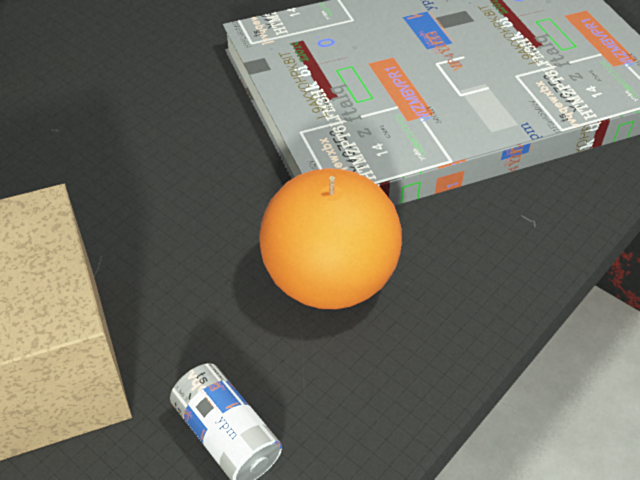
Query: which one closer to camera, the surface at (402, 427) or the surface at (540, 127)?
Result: The surface at (402, 427)
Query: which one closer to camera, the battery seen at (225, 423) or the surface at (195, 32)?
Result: The battery seen at (225, 423)
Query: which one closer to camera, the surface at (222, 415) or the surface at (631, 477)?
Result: The surface at (222, 415)
